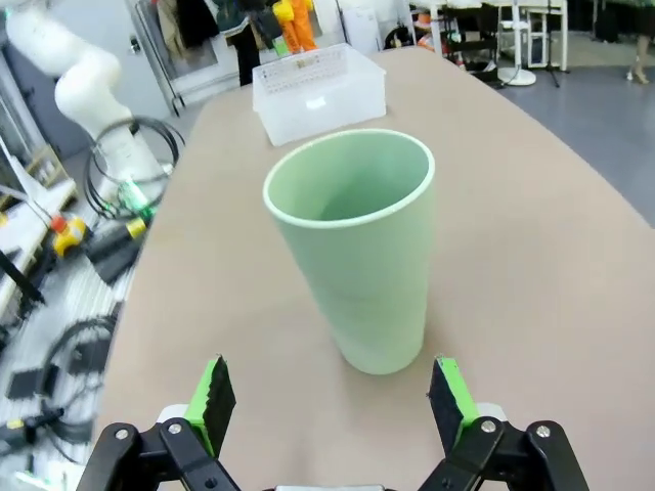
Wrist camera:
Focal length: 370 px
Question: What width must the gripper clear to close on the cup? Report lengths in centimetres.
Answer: 7.5 centimeters

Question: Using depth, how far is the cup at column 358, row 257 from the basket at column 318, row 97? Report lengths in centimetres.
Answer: 42.0 centimeters

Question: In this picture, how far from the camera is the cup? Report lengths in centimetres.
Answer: 16.8 centimeters

